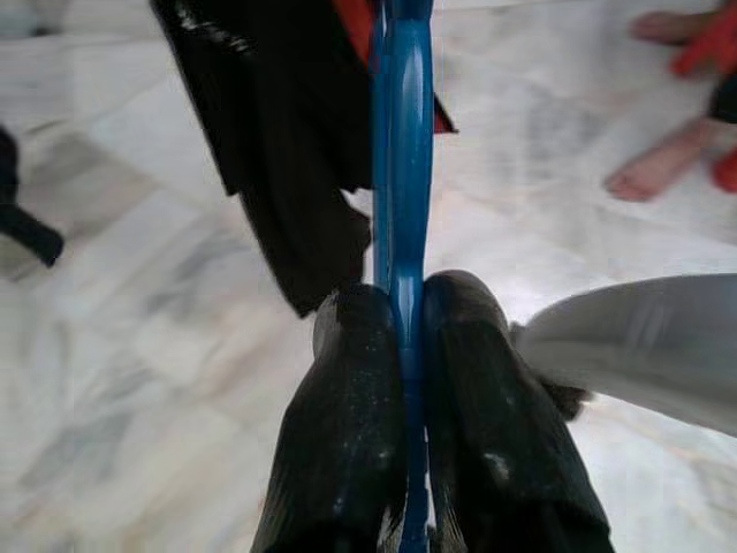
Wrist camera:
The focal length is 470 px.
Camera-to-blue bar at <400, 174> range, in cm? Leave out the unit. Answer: 9.1
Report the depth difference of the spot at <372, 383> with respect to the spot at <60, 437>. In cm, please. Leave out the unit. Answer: -74.7
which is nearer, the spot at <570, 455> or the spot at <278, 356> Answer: spot at <570, 455>
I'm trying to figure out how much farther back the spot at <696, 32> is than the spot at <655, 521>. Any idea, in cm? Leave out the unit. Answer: 24.3
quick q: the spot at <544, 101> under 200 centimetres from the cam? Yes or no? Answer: yes
